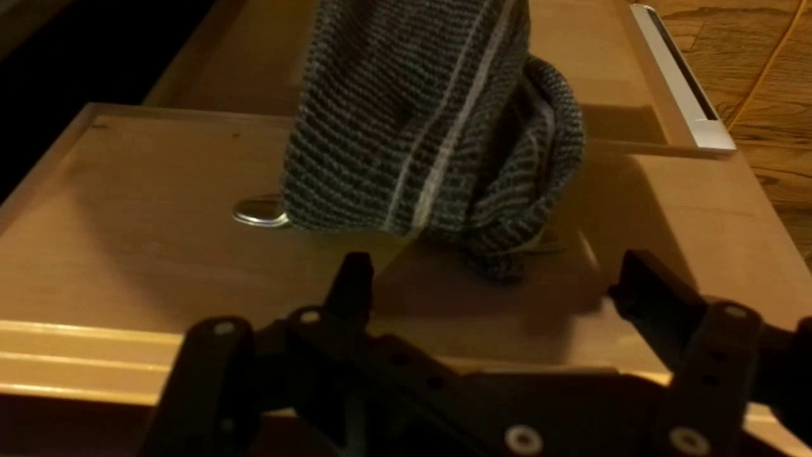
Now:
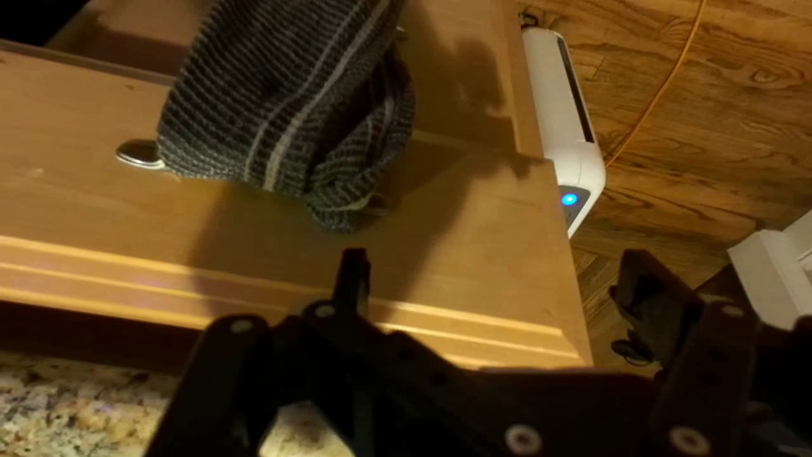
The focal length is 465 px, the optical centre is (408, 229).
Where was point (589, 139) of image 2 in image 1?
[710, 117]
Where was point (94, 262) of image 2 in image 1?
hidden
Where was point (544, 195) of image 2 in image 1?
[750, 199]
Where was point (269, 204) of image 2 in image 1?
[414, 255]
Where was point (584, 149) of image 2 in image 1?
[707, 129]
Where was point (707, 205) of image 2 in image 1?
out of view
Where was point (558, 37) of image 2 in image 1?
[648, 9]
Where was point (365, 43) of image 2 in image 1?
[505, 40]
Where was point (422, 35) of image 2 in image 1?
hidden
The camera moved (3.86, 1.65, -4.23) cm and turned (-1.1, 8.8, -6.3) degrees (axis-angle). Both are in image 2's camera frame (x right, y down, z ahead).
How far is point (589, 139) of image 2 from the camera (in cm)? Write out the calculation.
Same point in image 1: (710, 117)
Lens distortion: small
With the camera's turn undone = (710, 117) rotated by (1.1, -8.8, 6.3) degrees = (628, 145)
Parallax in x = 628 − 589 = 39 px
Pixels from centre = 628 − 408 = 220 px
Depth = (focal length × move right − pixels from centre × move ahead) / parallax = (465 × 3.86 − 220 × (-4.23)) / 39 = (1794.9 − (-930.6)) / 39 = 2725.5 / 39 = 69.9 cm
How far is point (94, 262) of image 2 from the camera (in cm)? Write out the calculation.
Same point in image 1: hidden, so can't triangulate
Estimated depth ≈ 18.2 cm
